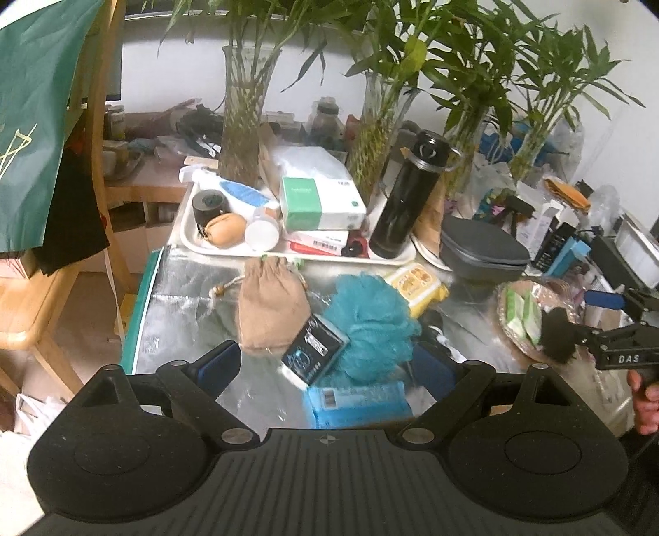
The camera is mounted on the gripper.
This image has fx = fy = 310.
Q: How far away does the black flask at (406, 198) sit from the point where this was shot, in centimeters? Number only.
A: 48.2
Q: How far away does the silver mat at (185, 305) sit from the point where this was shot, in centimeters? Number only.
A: 38.6
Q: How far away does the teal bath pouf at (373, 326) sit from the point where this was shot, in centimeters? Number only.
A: 33.6
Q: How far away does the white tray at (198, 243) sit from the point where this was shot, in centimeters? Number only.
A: 45.9
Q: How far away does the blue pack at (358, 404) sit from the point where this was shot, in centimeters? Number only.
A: 33.3
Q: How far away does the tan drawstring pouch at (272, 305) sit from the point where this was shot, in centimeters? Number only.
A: 39.3
